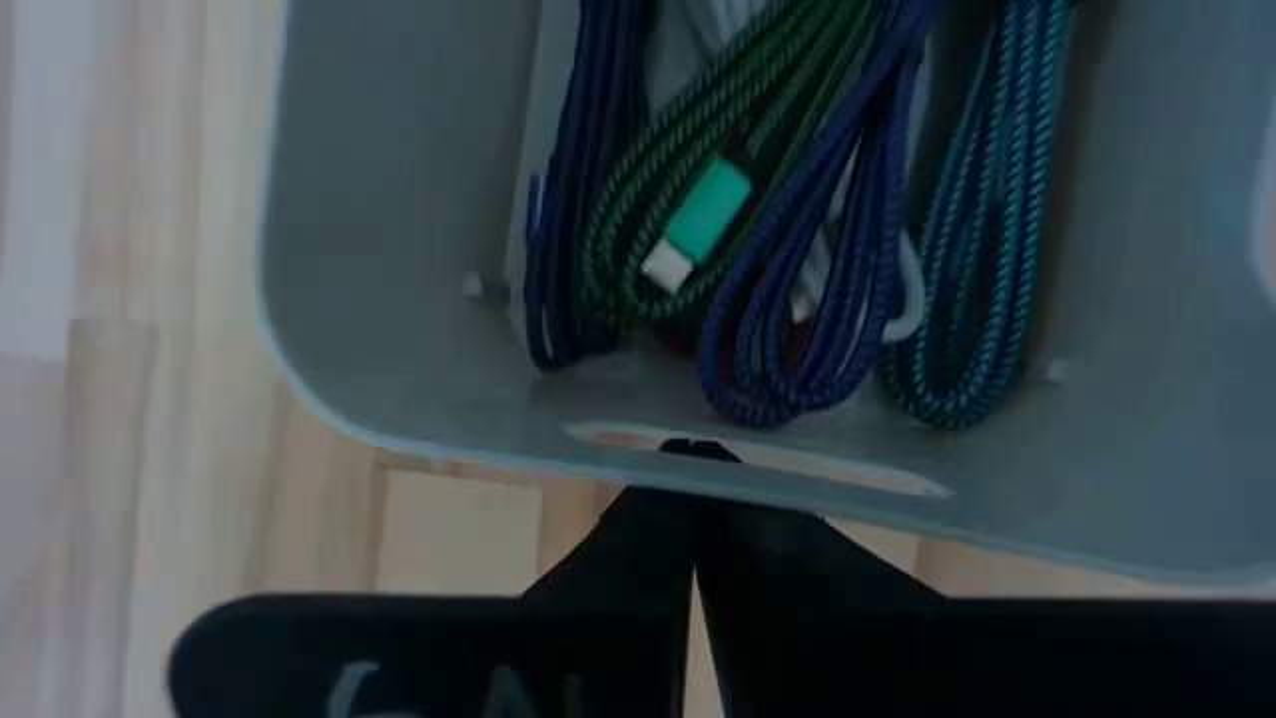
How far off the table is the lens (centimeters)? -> 16.0
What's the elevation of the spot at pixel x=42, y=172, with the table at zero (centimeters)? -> 0.0
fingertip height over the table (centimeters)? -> 5.0
